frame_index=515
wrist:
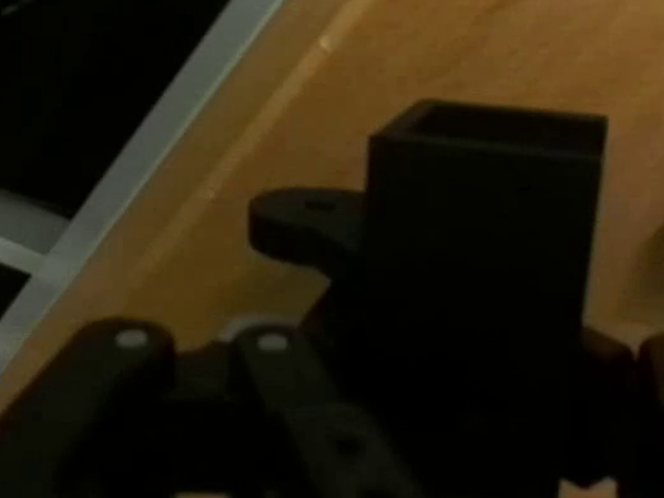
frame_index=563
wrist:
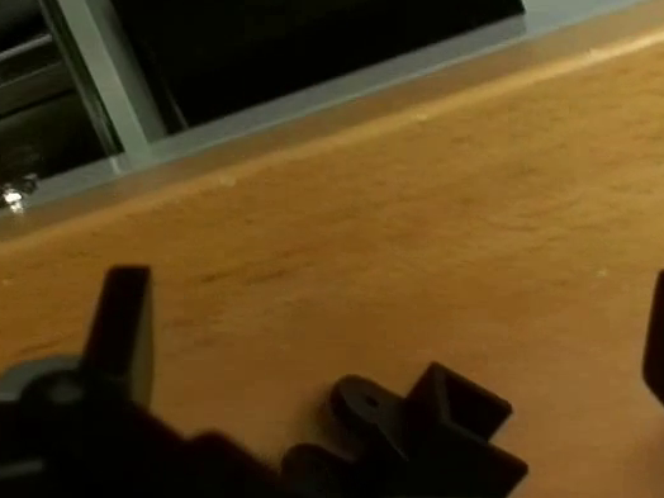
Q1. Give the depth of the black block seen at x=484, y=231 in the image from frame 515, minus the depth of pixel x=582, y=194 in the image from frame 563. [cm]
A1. -16.3cm

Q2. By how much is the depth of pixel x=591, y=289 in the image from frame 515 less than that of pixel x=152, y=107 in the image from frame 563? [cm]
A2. 10.0cm

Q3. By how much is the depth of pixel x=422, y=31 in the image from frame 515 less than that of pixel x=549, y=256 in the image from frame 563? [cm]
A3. 7.5cm

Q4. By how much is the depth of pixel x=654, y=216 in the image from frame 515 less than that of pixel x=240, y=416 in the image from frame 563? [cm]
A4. 5.2cm

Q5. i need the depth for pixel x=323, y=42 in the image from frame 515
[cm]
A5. 22.8cm

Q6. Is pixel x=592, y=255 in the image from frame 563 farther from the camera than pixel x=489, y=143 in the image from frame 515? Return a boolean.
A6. true

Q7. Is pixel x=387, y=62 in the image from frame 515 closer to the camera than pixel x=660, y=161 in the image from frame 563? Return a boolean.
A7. true

